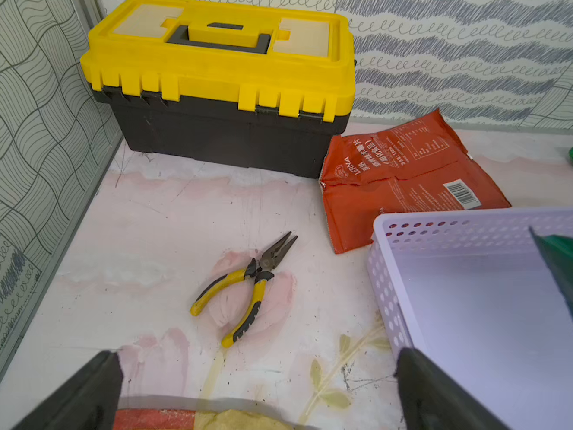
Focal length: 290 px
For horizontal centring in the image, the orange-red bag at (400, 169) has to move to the left.
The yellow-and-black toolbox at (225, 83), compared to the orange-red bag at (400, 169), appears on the left side in the image.
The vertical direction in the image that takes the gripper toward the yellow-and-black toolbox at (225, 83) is up.
